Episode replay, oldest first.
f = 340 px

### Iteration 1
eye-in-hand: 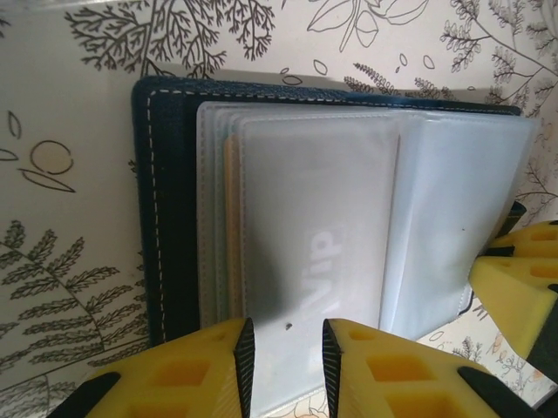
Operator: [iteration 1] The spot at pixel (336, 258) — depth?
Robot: Looks like 10.6 cm.

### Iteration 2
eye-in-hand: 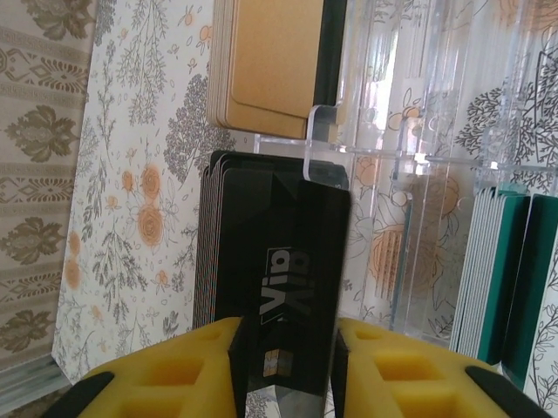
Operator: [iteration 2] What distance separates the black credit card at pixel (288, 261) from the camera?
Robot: About 12.6 cm.
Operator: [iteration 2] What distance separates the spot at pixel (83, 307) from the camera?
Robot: About 41.6 cm.

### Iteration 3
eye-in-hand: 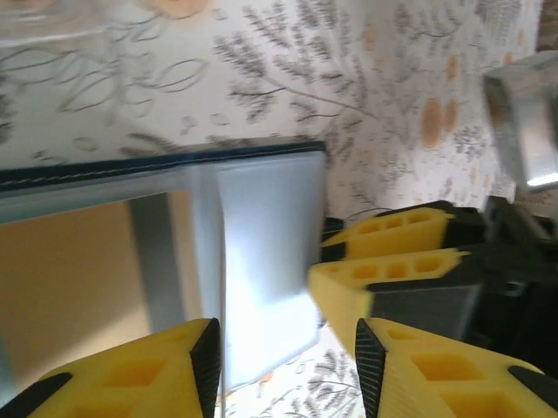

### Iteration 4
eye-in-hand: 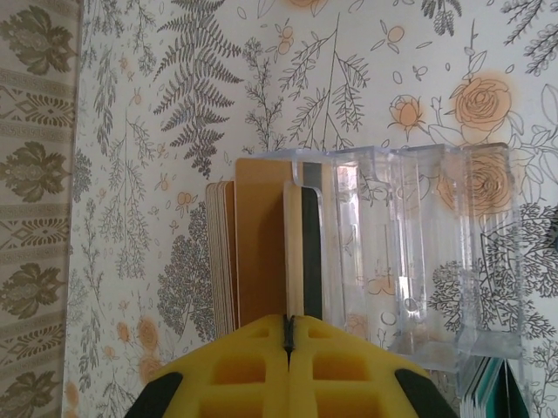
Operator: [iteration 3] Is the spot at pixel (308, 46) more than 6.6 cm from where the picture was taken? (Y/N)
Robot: Y.
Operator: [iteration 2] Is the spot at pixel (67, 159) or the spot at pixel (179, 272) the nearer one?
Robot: I'd say the spot at pixel (179, 272).
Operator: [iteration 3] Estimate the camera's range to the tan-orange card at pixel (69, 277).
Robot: That's 9.3 cm.
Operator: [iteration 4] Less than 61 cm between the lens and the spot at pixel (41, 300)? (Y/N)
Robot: Y.
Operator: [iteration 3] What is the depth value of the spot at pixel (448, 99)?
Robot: 28.4 cm from the camera.
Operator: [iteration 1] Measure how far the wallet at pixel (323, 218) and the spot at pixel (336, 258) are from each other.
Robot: About 1.6 cm, straight-line.
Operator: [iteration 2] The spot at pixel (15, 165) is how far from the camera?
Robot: Roughly 38.9 cm.
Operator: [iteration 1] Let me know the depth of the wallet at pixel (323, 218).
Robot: 9.9 cm or so.
